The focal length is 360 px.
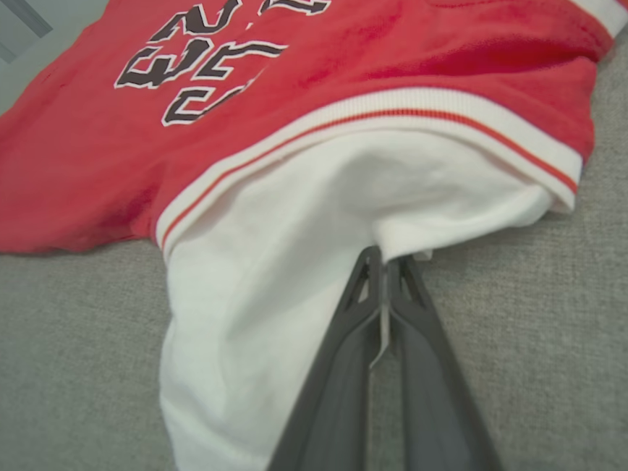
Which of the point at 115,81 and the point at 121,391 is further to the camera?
the point at 115,81

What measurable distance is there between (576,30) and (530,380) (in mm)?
105

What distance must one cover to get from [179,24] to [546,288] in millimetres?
278

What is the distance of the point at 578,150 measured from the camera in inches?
3.45

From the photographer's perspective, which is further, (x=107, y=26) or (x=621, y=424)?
(x=107, y=26)

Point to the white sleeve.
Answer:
(256, 273)

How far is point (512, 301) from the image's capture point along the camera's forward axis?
8.6 centimetres

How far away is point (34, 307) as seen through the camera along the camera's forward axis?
0.643 feet

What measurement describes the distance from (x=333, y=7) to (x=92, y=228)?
6.19 inches

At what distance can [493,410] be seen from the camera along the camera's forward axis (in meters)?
0.08

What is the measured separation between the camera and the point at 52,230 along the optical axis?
19.3 cm

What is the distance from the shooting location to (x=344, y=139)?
0.299 ft

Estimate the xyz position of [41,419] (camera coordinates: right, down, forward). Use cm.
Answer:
(-11.4, 7.7, 16.5)

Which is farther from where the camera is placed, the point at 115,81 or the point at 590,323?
the point at 115,81

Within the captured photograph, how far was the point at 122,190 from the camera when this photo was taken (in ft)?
0.56

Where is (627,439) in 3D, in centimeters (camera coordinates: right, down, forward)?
(6.6, 4.4, 6.5)

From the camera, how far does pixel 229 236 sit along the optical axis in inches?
4.31

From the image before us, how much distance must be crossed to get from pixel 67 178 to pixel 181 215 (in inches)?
5.24
